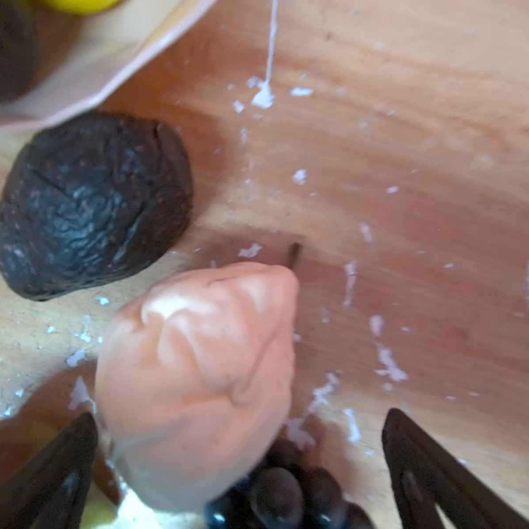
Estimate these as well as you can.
**Question:** Which way must you shift to be aligned with the dark fruit at (276, 491): left or right?
**Answer:** Right, as far as I can tell.

**Question:** how far till the fingertips are even with the avocado at (94, 208)
**Answer:** Roughly 1.1 inches.

**Question:** To aim at the avocado at (94, 208), where should the TCP go, across and up or down?
**Answer:** 1.9 inches to the left and 2.3 inches up, then it's aligned.

**Question:** Up or down relative to the camera picture to get the arm pointing at the dark fruit at (276, 491)?
**Answer:** Down, in the image.

**Question:** Work out how far the dark fruit at (276, 491) is from the camera's viewpoint.
**Answer:** About 4.0 inches from the camera.

